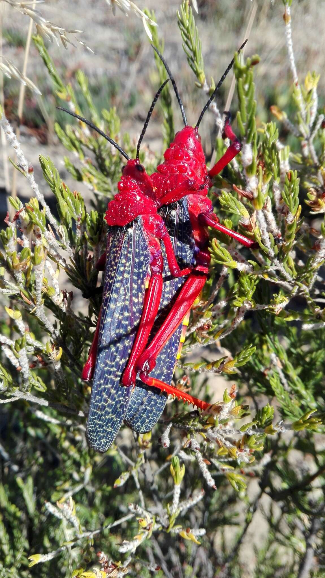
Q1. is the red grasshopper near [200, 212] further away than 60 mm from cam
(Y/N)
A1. Y

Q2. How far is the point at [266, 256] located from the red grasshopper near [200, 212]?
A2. around 22 mm

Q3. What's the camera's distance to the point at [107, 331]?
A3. around 102 mm

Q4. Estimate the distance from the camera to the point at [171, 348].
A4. around 104 mm

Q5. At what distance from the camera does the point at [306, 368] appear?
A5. around 128 mm

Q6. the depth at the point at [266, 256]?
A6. around 97 mm

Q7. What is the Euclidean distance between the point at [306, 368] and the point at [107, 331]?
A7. around 60 mm

